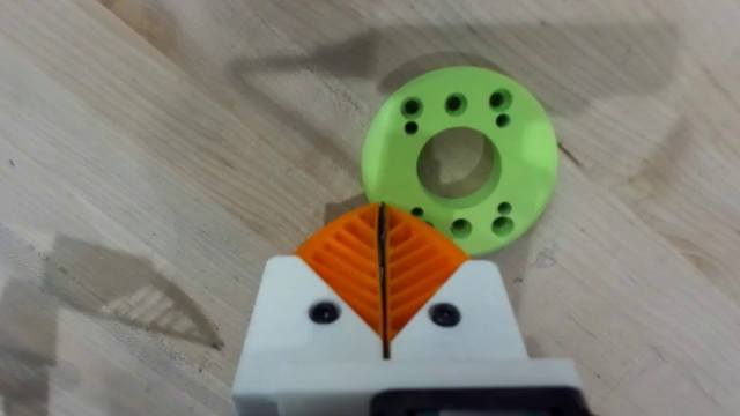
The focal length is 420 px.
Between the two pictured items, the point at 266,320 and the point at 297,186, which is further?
the point at 297,186

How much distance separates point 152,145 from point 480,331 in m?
0.18

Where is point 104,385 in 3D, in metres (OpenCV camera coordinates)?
(-0.167, 0.114, 0.261)

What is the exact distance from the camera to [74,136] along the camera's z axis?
0.720ft

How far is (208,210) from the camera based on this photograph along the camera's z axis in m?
0.23

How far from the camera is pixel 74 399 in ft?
0.87

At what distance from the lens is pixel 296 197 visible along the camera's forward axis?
22.1 centimetres

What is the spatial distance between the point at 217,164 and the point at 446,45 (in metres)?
0.13

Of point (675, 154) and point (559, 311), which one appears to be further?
point (559, 311)

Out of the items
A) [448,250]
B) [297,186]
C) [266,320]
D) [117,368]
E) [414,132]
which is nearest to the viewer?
[266,320]

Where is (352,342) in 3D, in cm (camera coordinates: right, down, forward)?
(-0.7, 4.2, 12.5)

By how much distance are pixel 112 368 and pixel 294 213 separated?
15.5cm

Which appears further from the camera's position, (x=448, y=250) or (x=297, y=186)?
(x=297, y=186)

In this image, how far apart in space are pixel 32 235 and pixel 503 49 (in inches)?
10.60

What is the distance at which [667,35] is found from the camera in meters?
0.19

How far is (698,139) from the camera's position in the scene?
202 mm

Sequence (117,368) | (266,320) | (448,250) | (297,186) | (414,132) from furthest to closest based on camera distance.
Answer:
(117,368) → (297,186) → (414,132) → (448,250) → (266,320)

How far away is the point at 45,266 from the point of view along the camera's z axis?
24.1cm

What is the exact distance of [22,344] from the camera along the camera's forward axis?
0.26 meters

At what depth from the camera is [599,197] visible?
21.2 cm

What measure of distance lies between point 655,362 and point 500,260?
4.25 inches

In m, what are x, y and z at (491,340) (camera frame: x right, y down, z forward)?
(0.035, 0.041, 0.126)

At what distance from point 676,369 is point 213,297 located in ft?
0.86
